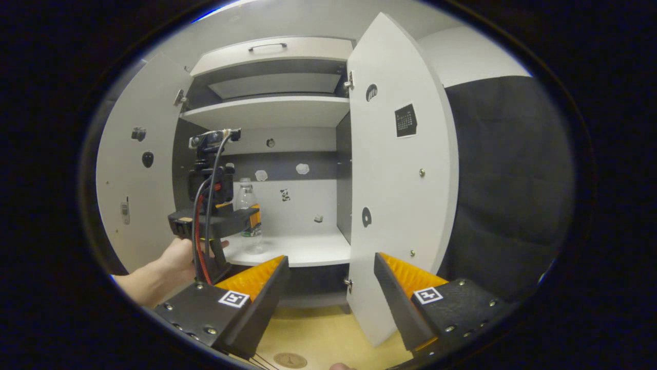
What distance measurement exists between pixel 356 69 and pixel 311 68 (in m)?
0.19

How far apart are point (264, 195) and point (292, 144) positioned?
0.23m

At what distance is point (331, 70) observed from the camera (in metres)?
0.39

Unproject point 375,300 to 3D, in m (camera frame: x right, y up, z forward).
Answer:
(0.088, -0.241, 0.235)

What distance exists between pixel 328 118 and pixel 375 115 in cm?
30.5

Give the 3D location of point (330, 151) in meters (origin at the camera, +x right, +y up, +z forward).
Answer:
(0.005, 0.157, 0.596)

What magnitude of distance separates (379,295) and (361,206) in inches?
7.75

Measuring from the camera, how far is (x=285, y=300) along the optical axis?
40.9 centimetres

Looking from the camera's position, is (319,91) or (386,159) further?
(319,91)

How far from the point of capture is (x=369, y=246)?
0.27m

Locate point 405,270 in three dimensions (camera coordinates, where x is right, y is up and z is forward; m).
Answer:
(0.060, -0.072, 0.105)

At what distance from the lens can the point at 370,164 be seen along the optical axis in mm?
266

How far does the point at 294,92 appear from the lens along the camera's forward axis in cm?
55.1

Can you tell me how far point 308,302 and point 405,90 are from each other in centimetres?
63.1

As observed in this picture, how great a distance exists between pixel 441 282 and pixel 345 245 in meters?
0.39

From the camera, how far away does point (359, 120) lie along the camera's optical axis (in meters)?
0.30

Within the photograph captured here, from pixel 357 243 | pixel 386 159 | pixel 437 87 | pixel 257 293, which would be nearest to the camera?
pixel 257 293

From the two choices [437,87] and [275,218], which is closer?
[437,87]

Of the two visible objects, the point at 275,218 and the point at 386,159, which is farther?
the point at 275,218

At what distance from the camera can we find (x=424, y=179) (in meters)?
0.14

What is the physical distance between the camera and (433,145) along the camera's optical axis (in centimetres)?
12.3

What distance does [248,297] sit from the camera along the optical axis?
6.6cm

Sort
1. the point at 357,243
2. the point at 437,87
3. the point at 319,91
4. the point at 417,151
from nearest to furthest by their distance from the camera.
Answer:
the point at 437,87 < the point at 417,151 < the point at 357,243 < the point at 319,91
